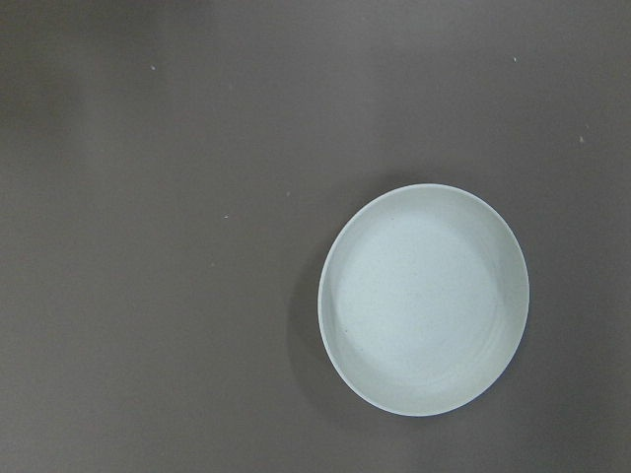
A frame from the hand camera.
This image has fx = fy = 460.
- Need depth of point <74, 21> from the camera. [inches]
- 13.2 inches
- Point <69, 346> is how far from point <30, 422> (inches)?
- 2.4 inches
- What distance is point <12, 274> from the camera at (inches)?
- 12.9 inches
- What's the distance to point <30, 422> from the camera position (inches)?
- 13.1 inches
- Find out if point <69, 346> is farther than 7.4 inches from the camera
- yep
